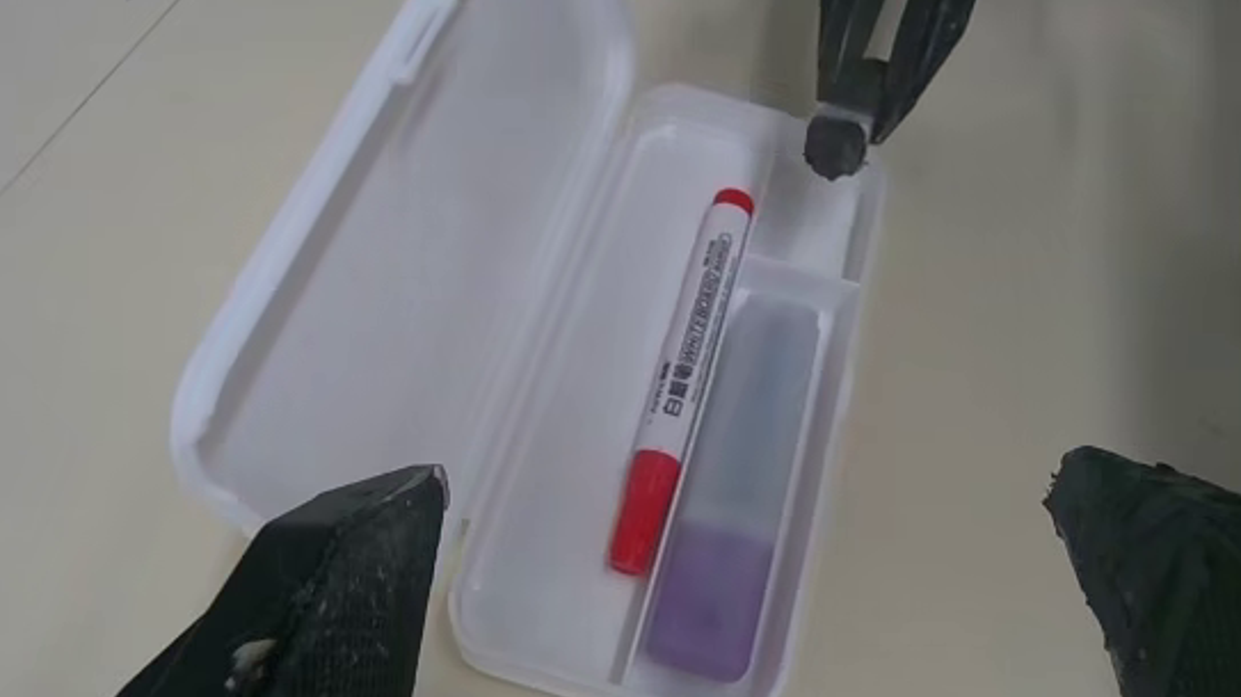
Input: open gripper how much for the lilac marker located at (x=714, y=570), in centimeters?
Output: 2.8 cm
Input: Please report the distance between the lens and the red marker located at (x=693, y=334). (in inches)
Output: 10.2 in
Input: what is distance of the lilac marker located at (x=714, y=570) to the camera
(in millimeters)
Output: 235 mm
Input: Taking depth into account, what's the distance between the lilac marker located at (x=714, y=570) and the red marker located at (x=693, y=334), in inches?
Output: 2.7 in
